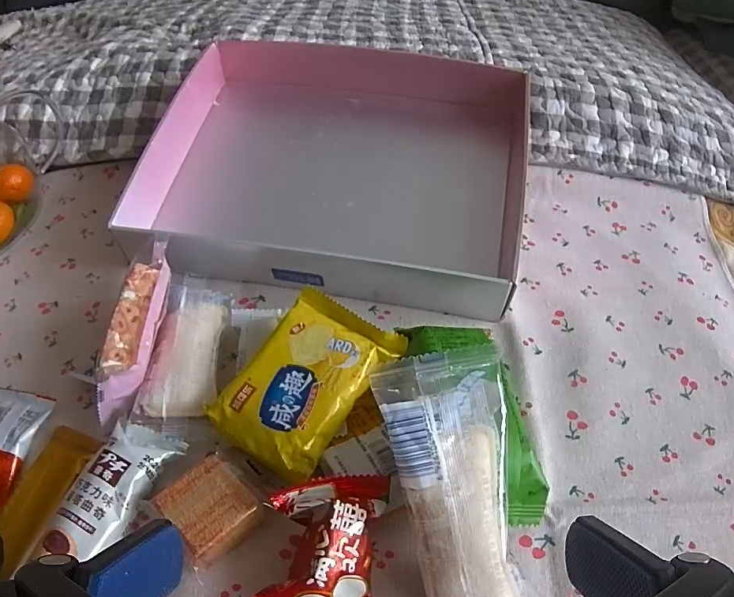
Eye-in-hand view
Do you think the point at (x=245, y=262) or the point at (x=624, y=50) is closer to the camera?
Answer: The point at (x=245, y=262) is the nearer one.
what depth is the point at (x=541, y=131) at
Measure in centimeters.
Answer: It's 46.4 cm away.
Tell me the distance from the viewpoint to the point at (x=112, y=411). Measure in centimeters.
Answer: Depth: 28.4 cm.
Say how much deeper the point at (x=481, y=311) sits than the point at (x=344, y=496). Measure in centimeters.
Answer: About 10.7 cm.
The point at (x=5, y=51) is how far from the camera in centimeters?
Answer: Estimated at 68.3 cm.
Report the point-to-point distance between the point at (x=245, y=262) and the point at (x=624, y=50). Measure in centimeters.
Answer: That's roughly 53.3 cm.
